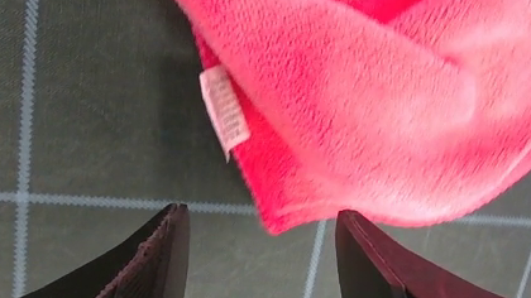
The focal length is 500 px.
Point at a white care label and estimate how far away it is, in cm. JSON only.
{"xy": [223, 104], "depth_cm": 15.0}
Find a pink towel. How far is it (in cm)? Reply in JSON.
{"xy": [414, 18], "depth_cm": 16.0}
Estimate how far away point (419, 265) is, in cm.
10.0
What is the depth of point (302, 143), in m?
0.150
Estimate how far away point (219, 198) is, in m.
0.176
